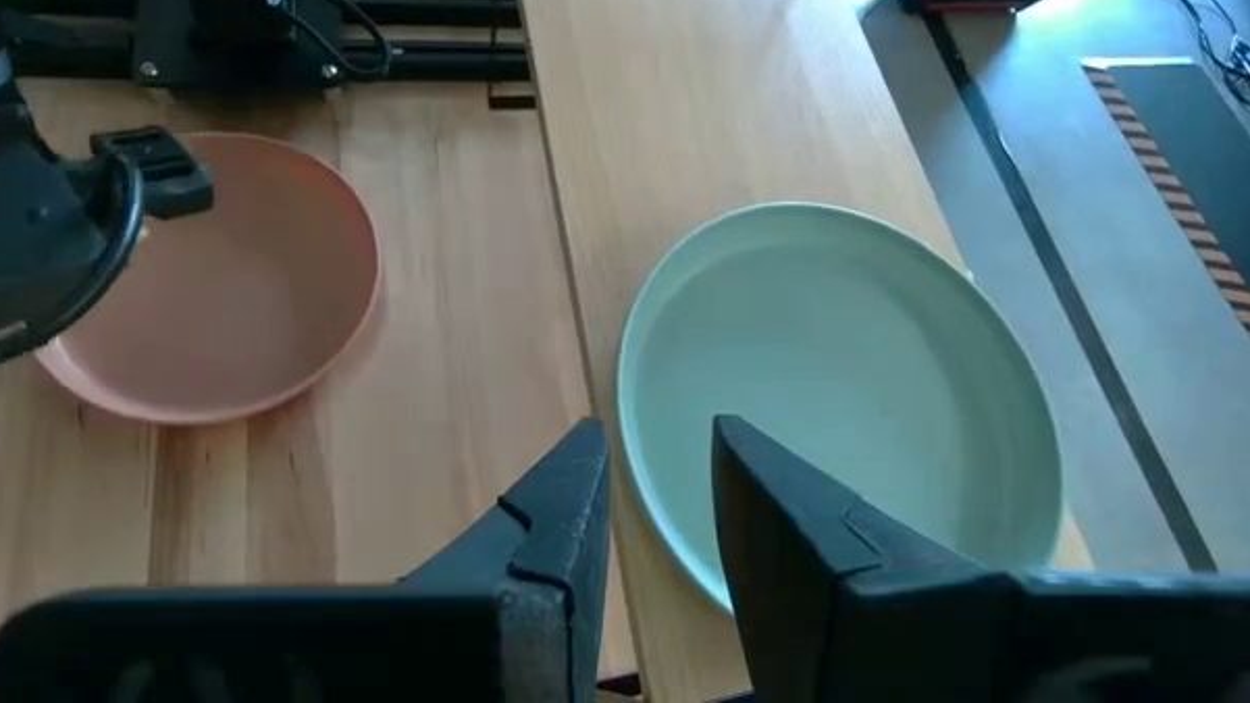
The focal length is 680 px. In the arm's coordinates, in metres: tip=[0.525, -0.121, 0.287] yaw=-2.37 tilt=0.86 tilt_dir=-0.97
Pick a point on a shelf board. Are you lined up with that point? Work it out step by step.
Shelf board: at (756, 111)
Spot straight below the gripper: (517, 608)
Error right in the image ≈ 0.093 m
Error up in the image ≈ 0.223 m
Image right, in the arm's axes = (cos(yaw), sin(yaw)) = (cos(-2.37), sin(-2.37)) = (-0.717, -0.697)
Image up, in the arm's axes = (-sin(yaw), cos(yaw)) = (0.697, -0.717)
Move = error right × image right + error up × image up = 0.093 × (-0.717, -0.697) + 0.223 × (0.697, -0.717) = (0.089, -0.225) m
New position = tip + move = (0.525, -0.121) + (0.089, -0.225) = (0.614, -0.346) m
Distance to move = √(0.089² + (-0.225)²) = 0.242 m
Lined up (within 0.02 m)? 0.242 ≥ 0.02, so no
